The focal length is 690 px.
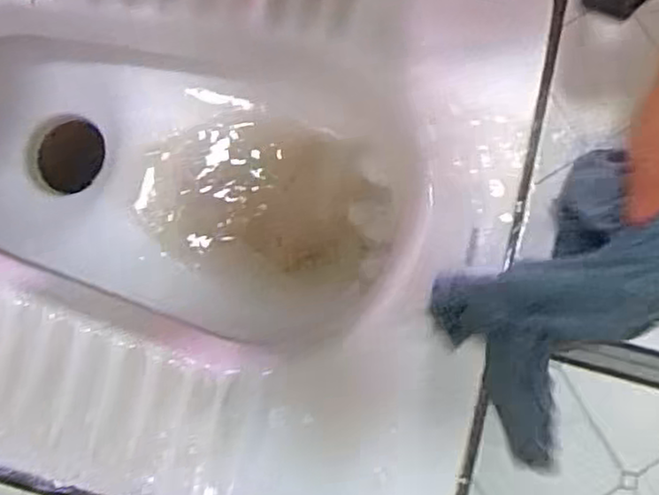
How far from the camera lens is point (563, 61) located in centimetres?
50.0

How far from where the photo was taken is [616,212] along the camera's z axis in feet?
1.309

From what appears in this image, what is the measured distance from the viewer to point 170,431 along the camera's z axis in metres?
0.504

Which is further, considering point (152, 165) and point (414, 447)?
point (152, 165)

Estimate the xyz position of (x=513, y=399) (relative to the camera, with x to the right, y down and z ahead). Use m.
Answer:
(0.125, 0.099, 0.492)

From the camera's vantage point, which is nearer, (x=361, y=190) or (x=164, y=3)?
(x=164, y=3)

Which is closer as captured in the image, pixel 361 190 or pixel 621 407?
pixel 621 407

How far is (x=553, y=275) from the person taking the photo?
422 millimetres

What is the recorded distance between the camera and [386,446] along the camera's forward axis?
0.505 metres

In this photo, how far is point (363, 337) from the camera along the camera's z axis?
1.684 feet

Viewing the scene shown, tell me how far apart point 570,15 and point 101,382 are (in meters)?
0.430

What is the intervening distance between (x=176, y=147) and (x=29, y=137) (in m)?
0.158

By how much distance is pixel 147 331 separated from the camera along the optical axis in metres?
0.509

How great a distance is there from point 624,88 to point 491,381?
0.231 meters

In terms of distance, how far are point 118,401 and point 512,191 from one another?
0.312m

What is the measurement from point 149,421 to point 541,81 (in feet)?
1.210

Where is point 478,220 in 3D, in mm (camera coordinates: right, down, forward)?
(108, -22, 504)

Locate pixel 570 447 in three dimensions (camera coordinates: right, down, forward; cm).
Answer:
(16.1, 12.9, 49.1)

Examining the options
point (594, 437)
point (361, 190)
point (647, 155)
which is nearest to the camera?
point (647, 155)

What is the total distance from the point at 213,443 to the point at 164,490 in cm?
4.2

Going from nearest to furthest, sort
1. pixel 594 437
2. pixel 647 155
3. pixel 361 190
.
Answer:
1. pixel 647 155
2. pixel 594 437
3. pixel 361 190

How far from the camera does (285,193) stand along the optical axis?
2.058 feet

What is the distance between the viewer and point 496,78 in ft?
1.654
